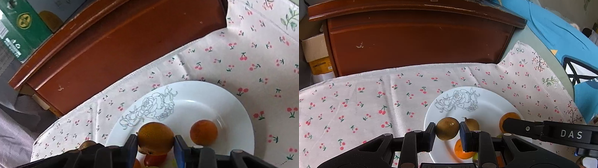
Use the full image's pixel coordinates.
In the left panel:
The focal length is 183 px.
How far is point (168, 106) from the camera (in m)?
0.265
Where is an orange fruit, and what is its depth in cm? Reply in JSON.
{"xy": [155, 138], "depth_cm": 13.6}
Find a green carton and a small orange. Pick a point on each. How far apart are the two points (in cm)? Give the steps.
Green carton: at (10, 12), depth ≈ 21.6 cm
Small orange: at (203, 132), depth ≈ 18.6 cm
Difference in the image plane ≈ 35.4 cm
Depth difference = 21.6 − 18.6 = 3.0 cm
Distance = √(difference in the image plane² + depth difference²) = √(35.4² + 3.0²) = 35.5 cm
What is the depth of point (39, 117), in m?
0.543
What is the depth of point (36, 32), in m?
0.254
